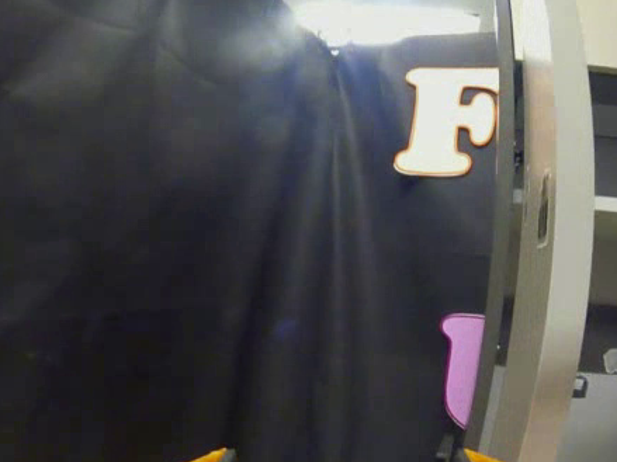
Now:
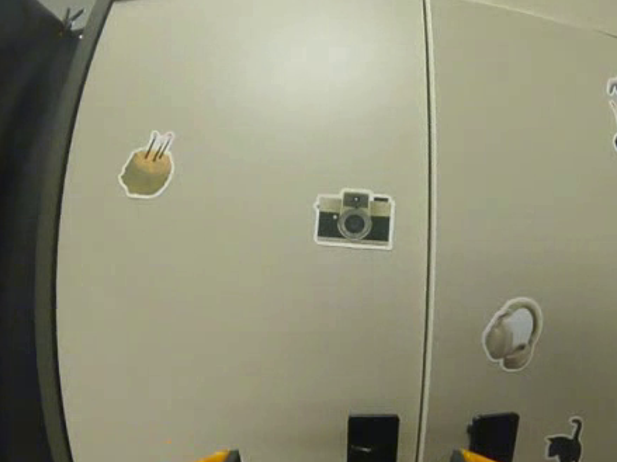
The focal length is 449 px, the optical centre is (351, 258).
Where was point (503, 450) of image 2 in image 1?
out of view
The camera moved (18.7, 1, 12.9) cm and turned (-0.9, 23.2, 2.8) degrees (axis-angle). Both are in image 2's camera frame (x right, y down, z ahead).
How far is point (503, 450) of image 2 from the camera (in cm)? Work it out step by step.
Same point in image 1: out of view, so can't triangulate
Depth ≈ 24.0 cm
